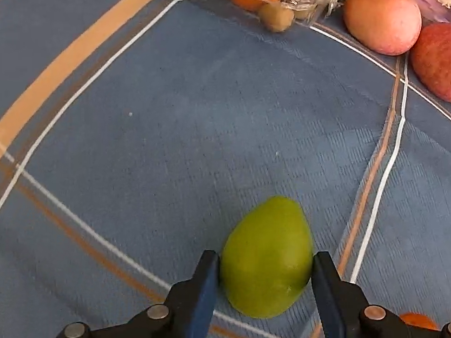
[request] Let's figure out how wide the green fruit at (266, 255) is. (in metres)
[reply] 0.04 metres
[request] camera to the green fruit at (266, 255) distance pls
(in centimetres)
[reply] 10 centimetres
